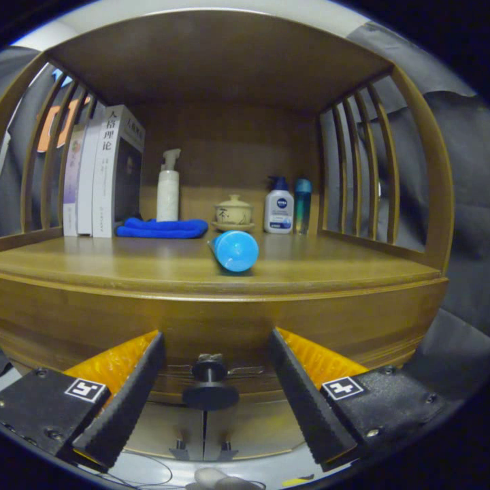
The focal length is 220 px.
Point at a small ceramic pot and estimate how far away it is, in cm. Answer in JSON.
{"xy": [233, 211], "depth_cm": 39.7}
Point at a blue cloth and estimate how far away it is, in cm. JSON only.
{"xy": [191, 229], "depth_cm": 34.0}
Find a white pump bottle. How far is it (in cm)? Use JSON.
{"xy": [167, 188], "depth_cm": 41.1}
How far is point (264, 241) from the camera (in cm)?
32.4
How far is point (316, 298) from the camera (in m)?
0.131
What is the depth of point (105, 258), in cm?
18.2
